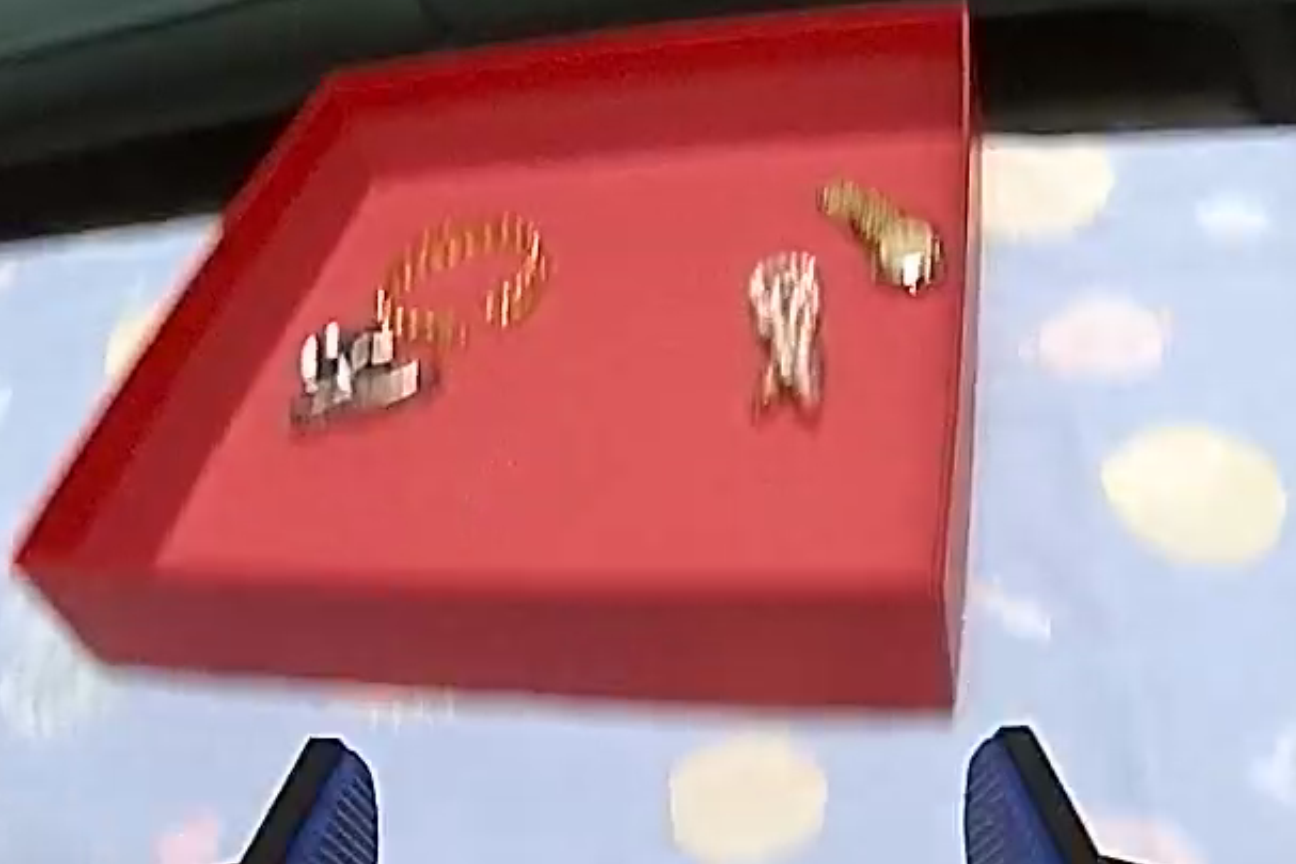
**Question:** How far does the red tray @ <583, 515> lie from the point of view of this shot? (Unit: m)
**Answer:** 0.351 m

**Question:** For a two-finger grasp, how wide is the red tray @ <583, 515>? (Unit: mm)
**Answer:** 244 mm

